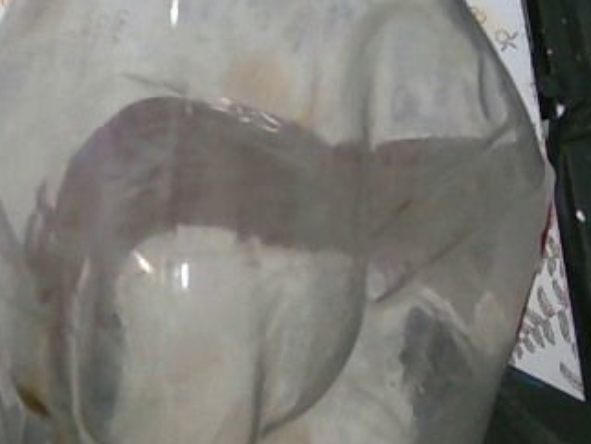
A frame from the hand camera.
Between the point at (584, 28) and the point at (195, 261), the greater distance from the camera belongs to the point at (584, 28).
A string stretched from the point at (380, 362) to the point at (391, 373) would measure 0.2 centimeters.
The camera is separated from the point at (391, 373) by 8.4 centimeters.
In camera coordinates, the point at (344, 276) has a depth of 8.0 centimeters.
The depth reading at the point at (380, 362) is 8.3 centimeters.
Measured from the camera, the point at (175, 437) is 7.6 centimeters away.
